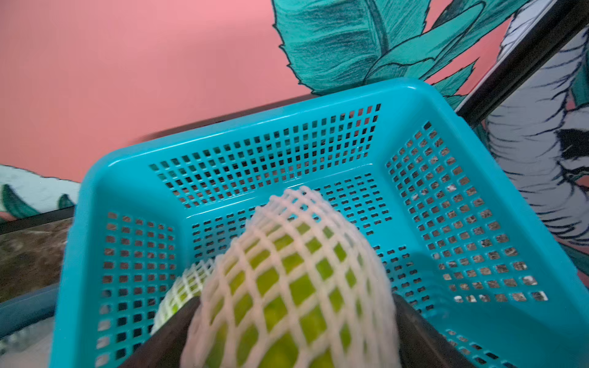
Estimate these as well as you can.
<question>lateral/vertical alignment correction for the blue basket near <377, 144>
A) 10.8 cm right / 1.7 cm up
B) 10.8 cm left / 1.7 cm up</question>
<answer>A</answer>
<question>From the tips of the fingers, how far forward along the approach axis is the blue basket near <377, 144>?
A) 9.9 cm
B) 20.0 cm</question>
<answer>B</answer>
